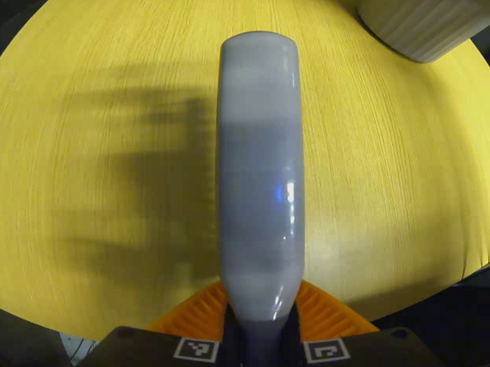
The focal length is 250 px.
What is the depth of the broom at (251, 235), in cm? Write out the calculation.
True size ≈ 3.3 cm
Edges: (219, 236), (304, 235)
Size in pixels = √((304 − 219)² + (236 − 235)²) = 85 px
Depth = focal length × true size ÷ size in pixels = 250 × 3.3 ÷ 85 = 9.7 cm
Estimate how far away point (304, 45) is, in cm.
22.3
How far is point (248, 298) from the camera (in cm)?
8.5
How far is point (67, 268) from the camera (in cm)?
12.6
